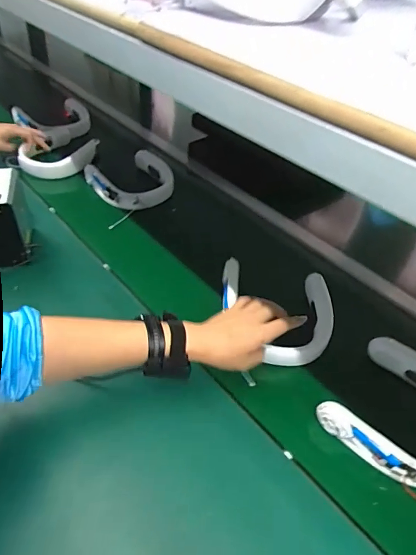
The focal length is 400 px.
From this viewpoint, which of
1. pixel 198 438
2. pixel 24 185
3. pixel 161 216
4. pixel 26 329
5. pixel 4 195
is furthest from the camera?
pixel 161 216

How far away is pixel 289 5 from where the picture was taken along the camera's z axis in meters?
0.49

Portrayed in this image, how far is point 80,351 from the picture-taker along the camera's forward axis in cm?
51.9

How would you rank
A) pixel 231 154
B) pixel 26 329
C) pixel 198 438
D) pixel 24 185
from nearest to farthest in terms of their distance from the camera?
pixel 26 329
pixel 198 438
pixel 24 185
pixel 231 154

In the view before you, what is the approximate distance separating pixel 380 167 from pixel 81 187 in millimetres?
915

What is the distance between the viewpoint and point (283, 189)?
1.18m

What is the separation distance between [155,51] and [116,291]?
463 mm

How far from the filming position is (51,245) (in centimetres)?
87.1

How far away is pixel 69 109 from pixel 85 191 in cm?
46.8

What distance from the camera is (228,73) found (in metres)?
0.37

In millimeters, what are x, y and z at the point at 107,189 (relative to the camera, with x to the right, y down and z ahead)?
(-250, -219, 997)

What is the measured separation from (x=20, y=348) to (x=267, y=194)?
91.1cm

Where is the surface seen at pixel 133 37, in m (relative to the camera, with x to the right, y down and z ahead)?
(-0.083, -0.269, 0.451)

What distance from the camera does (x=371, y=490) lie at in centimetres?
56.8

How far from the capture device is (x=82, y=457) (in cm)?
56.2

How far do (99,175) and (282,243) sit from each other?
0.67 m

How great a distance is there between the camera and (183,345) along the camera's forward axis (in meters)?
0.55

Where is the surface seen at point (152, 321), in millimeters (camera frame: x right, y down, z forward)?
(-77, 61, 562)

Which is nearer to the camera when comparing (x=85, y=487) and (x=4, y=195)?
(x=85, y=487)

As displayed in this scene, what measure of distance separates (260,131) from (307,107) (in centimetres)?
6.3

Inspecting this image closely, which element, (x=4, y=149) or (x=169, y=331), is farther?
(x=4, y=149)

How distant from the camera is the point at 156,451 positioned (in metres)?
0.58

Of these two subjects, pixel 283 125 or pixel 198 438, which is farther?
pixel 198 438
